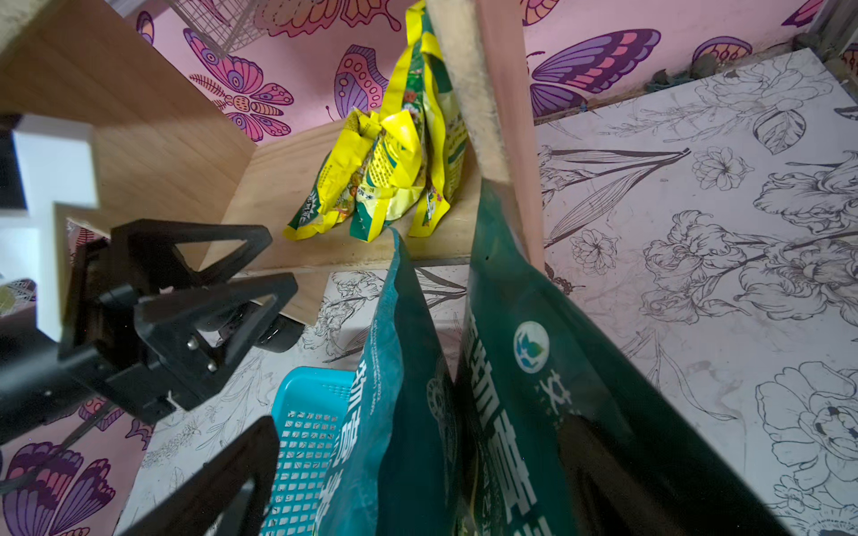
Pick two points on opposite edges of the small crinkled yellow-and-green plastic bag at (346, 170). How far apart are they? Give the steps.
True size ≈ 12.6 cm
Edges: (309, 237), (375, 118)
Size in pixels = sqrt((375 - 309)^2 + (237 - 118)^2) = 136 px
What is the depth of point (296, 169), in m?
0.373
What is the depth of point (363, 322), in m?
0.502
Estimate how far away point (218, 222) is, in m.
0.393
